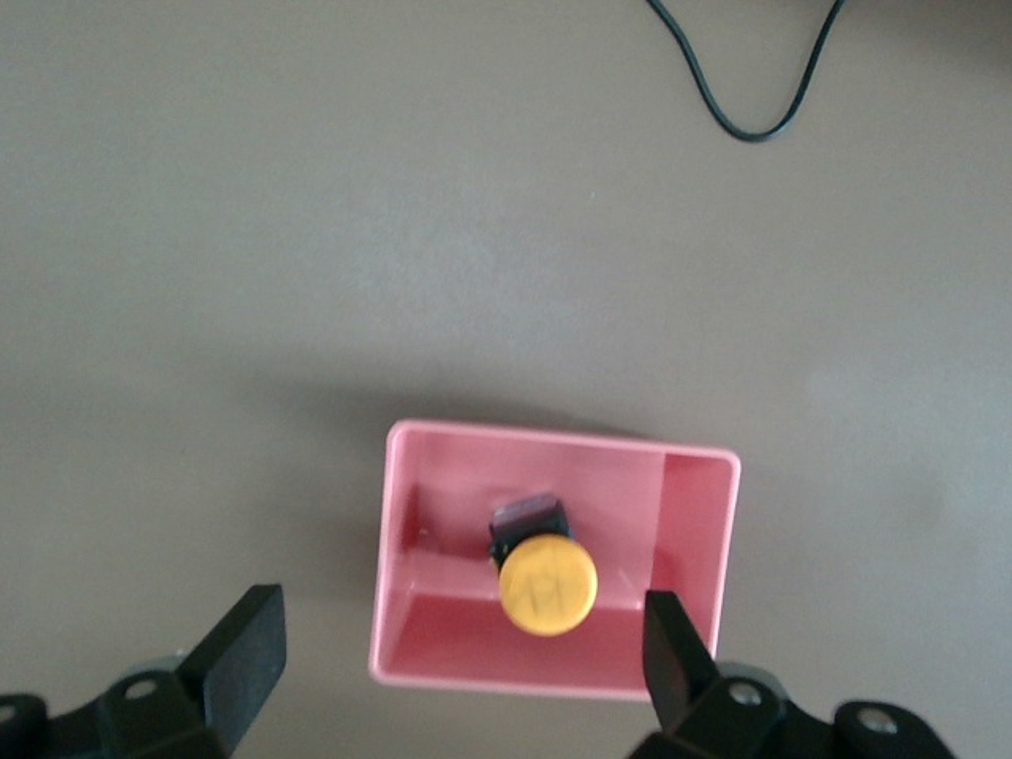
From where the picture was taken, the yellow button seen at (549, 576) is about 0.237 meters away.
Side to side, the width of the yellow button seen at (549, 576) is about 0.038 meters.
